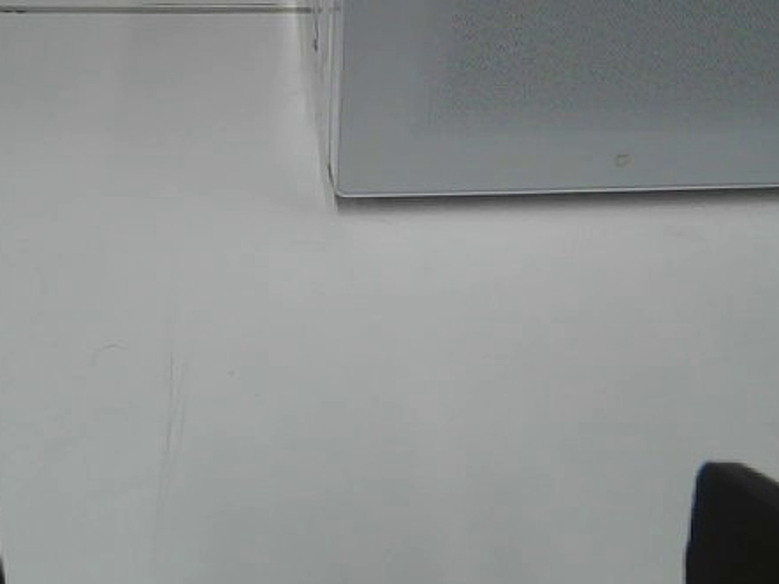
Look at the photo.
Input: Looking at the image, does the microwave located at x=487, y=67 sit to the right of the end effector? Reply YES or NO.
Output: YES
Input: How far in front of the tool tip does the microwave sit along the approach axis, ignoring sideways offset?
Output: 377mm
